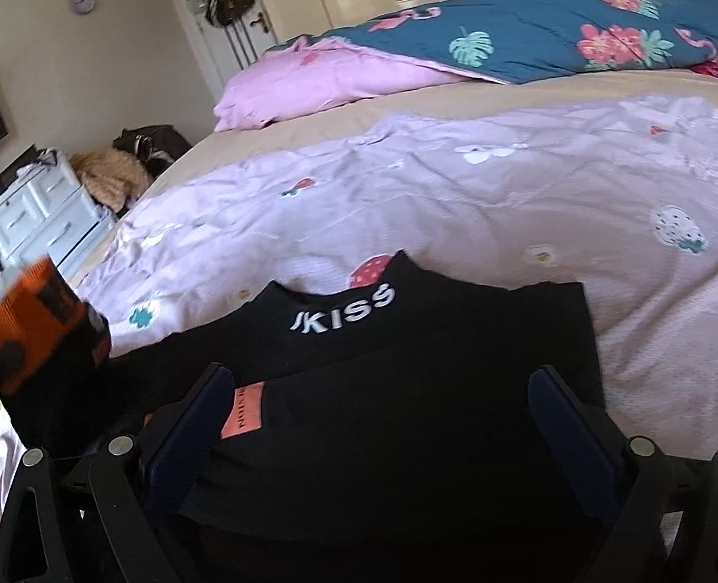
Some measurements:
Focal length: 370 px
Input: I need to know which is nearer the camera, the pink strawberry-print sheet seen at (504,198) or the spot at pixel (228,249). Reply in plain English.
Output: That would be the pink strawberry-print sheet seen at (504,198).
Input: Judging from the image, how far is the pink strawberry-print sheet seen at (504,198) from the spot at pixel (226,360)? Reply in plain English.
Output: I'd say 12.6 inches.
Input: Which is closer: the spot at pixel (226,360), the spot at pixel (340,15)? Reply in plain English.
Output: the spot at pixel (226,360)
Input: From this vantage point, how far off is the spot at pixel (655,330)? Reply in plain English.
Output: Its depth is about 7.4 inches.
